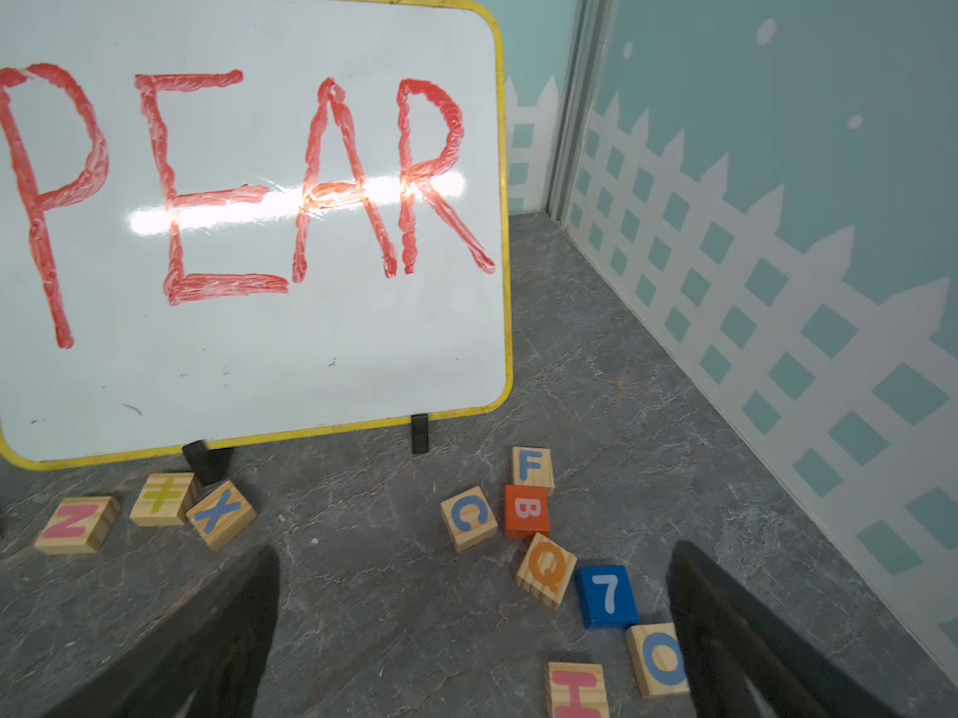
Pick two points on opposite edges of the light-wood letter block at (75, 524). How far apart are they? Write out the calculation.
Physical span ≈ 3.4 cm
Edges: (75, 497), (77, 552)
Span in pixels = √((77 - 75)² + (552 - 497)²) = 55 px
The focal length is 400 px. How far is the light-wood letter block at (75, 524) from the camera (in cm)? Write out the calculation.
Depth = focal length × physical span / span in pixels = 400 × 3.4 / 55 = 24.7 cm
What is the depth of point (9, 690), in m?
0.213
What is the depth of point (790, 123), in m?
0.311
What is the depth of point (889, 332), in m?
0.275
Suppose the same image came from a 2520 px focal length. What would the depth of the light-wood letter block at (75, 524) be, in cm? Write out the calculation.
Depth = focal length × physical span / span in pixels = 2520 × 3.4 / 55 = 155.8 cm
